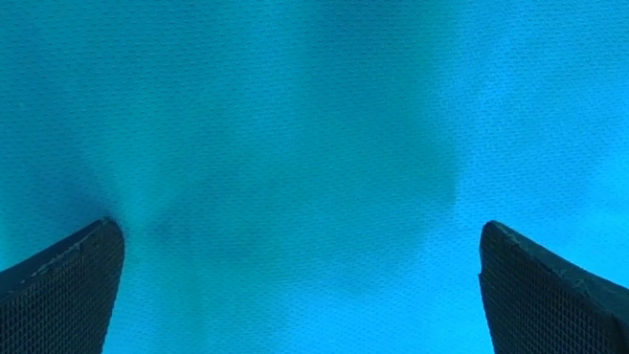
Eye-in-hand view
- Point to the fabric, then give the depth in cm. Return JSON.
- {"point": [300, 64], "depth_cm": 13.8}
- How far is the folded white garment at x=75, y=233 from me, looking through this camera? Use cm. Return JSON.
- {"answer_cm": null}
